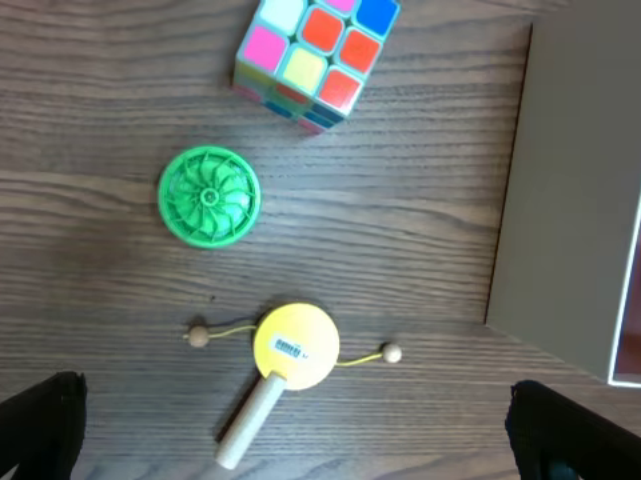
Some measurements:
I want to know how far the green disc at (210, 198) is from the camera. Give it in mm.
213
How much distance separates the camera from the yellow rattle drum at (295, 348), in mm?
246
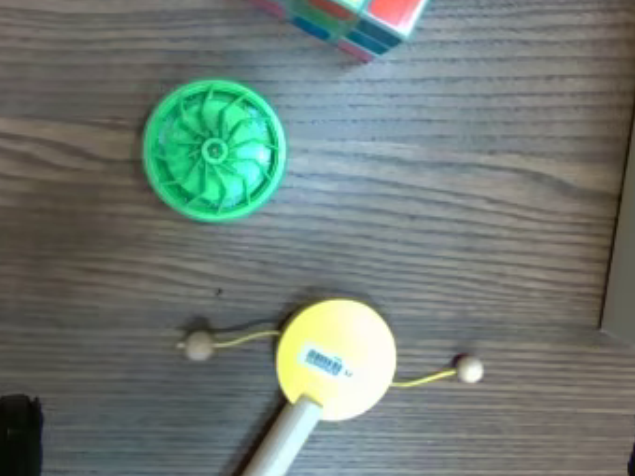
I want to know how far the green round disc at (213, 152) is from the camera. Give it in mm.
216
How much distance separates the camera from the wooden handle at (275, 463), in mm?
246
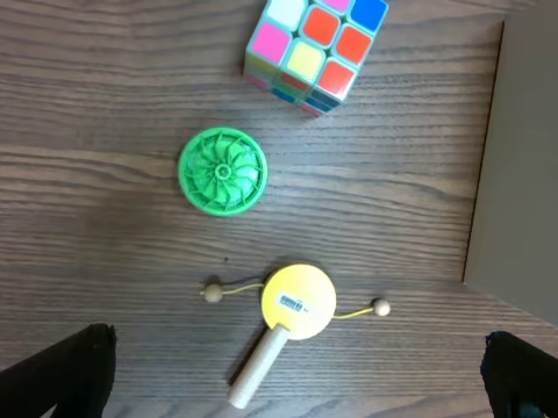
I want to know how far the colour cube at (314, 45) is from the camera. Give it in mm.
186
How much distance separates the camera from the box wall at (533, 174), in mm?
213
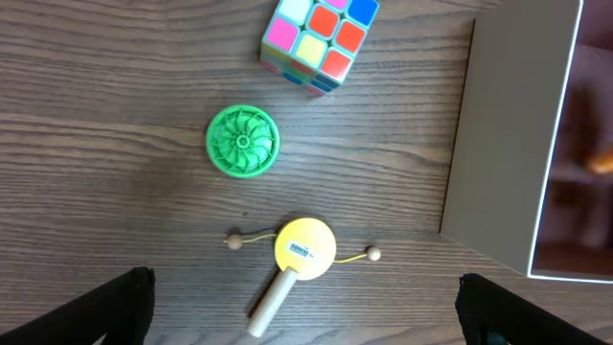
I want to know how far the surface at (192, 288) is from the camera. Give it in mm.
244
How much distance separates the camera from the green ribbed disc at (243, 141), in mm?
216
